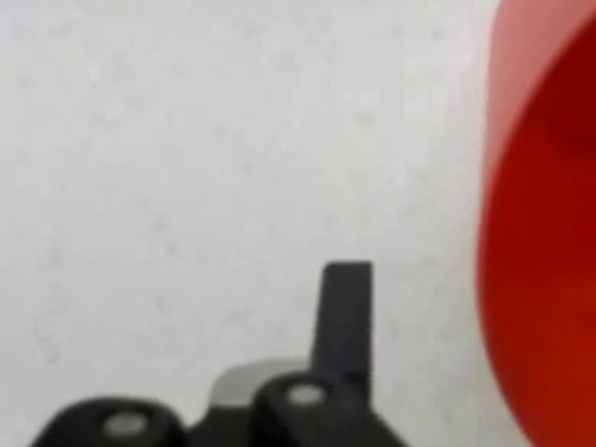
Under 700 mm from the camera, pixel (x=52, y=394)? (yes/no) Yes.
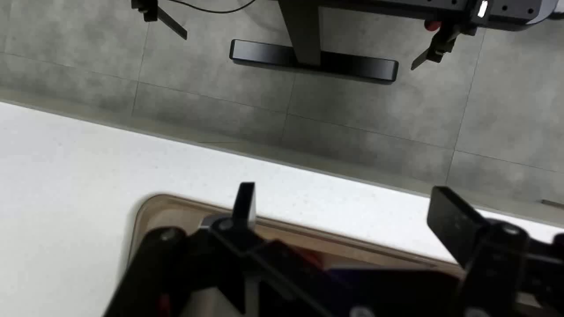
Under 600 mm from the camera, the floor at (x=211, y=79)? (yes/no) No.
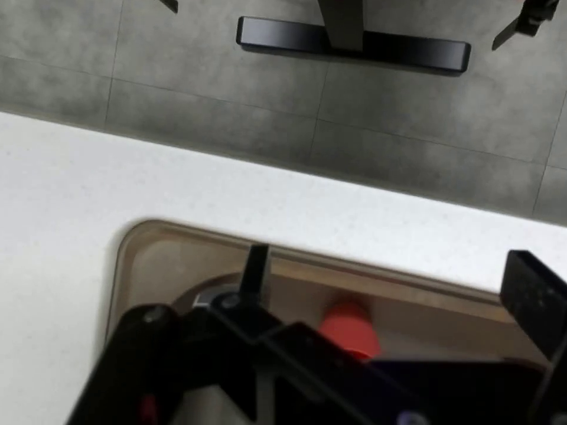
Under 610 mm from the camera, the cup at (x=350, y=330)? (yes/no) Yes.
